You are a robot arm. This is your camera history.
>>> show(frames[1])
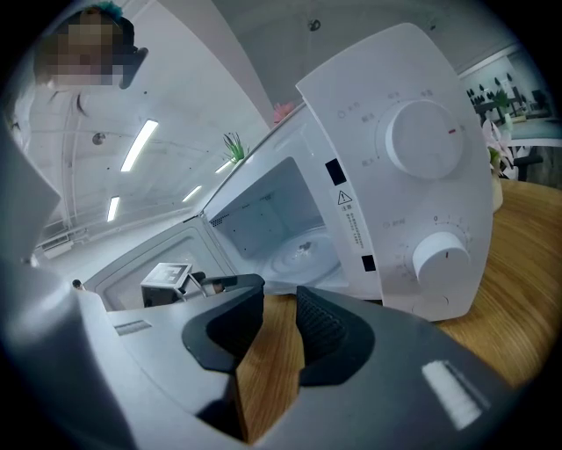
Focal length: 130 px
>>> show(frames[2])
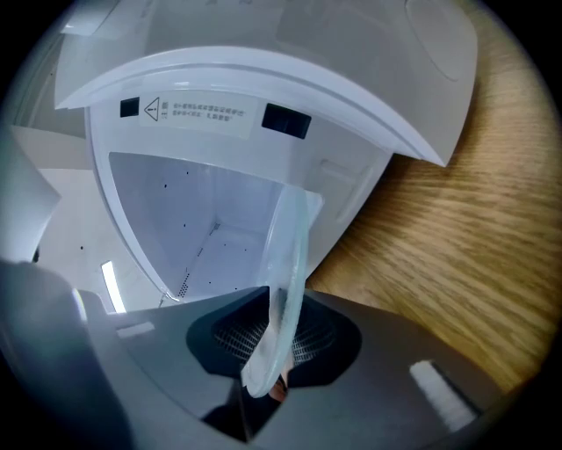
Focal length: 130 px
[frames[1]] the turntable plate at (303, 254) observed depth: 31.0 cm
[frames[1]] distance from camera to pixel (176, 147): 262.9 cm
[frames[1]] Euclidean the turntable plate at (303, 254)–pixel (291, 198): 22.0 cm
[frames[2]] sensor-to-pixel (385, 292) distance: 6.4 cm
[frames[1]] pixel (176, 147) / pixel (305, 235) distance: 405.0 cm
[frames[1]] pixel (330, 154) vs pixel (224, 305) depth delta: 4.1 cm
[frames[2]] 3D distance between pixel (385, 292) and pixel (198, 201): 35.7 cm
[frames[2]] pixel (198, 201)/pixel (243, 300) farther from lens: pixel (198, 201)
